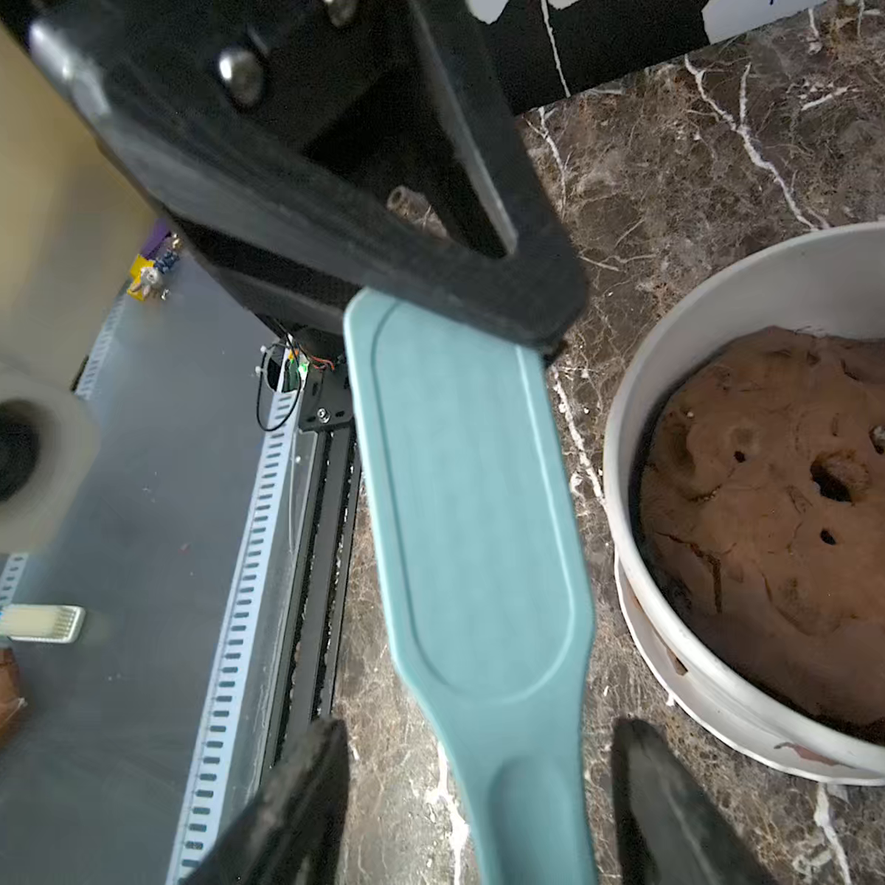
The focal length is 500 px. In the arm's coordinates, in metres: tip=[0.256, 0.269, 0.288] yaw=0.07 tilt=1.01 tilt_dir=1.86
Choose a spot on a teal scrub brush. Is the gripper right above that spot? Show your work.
Teal scrub brush: pixel (476, 498)
Where the gripper would land: (475, 738)
Offset right in the picture ≈ 0.011 m
Offset up in the picture ≈ 0.032 m
Picture right, in the arm's axes = (cos(yaw), sin(yaw)) = (cos(0.07), sin(0.07)) = (0.998, 0.070)
Picture up, in the arm's axes = (-sin(yaw), cos(yaw)) = (-0.070, 0.998)
Move = offset right × picture right + offset up × picture up = 0.011 × (0.998, 0.070) + 0.032 × (-0.070, 0.998) = (0.009, 0.033) m
New position = tip + move = (0.256, 0.269) + (0.009, 0.033) = (0.265, 0.302) m
Length of the move = √(0.009² + 0.033²) = 0.034 m
Lined up (within 0.02 m)? 0.034 ≥ 0.02, so no
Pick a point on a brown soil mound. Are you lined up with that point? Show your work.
Brown soil mound: pixel (882, 552)
Where the gripper would land: (475, 738)
Offset right in the picture ≈ 0.131 m
Offset up in the picture ≈ 0.067 m
Picture right, in the arm's axes = (cos(yaw), sin(yaw)) = (cos(0.07), sin(0.07)) = (0.998, 0.070)
Picture up, in the arm's axes = (-sin(yaw), cos(yaw)) = (-0.070, 0.998)
Move = offset right × picture right + offset up × picture up = 0.131 × (0.998, 0.070) + 0.067 × (-0.070, 0.998) = (0.126, 0.076) m
New position = tip + move = (0.256, 0.269) + (0.126, 0.076) = (0.382, 0.345) m
Length of the move = √(0.126² + 0.076²) = 0.147 m
Lined up (within 0.02 m)? 0.147 ≥ 0.02, so no
